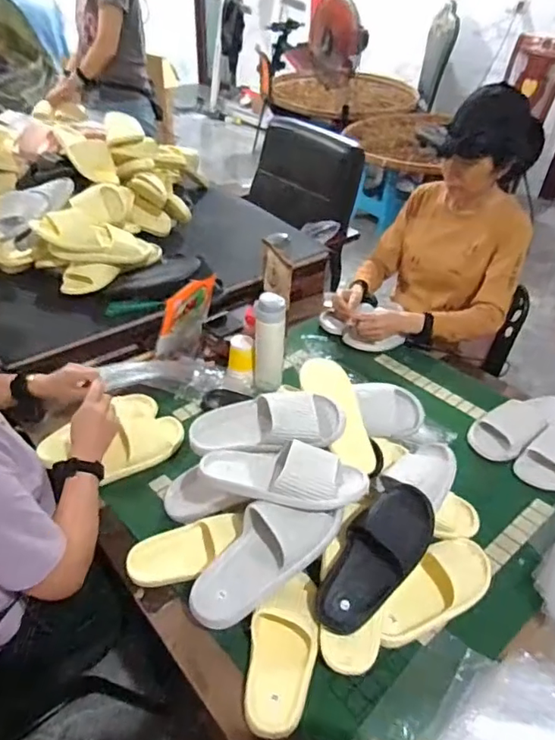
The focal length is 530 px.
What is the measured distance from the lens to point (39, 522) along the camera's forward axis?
0.712 metres

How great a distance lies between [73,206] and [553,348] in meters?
1.976

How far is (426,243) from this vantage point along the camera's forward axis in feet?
4.718

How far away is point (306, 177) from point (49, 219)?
953 mm

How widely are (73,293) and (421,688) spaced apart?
3.509 feet

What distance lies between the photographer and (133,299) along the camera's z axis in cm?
120.0

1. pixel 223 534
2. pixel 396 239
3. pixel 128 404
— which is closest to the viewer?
pixel 223 534

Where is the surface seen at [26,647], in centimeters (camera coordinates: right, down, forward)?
(-42.7, 47.0, 84.8)

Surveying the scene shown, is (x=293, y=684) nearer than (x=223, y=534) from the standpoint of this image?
Yes

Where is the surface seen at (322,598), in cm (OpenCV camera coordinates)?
(6.6, 33.2, 74.0)

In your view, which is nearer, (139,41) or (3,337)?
(3,337)

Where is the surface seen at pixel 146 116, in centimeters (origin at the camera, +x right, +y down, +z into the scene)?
(-53.7, -102.7, 228.8)

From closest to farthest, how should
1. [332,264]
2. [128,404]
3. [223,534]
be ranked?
[223,534]
[128,404]
[332,264]

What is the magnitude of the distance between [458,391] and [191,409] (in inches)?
23.08

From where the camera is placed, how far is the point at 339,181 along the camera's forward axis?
179.1 cm

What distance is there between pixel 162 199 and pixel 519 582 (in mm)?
1261

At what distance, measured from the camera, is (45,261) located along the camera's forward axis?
1.295m

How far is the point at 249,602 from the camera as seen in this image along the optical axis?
0.726 meters

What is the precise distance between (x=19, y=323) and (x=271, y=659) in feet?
3.099

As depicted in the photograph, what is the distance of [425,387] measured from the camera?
4.006 ft

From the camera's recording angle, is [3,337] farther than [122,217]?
No

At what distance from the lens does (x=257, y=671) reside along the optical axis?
69.4 centimetres

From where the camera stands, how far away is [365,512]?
78.5 centimetres
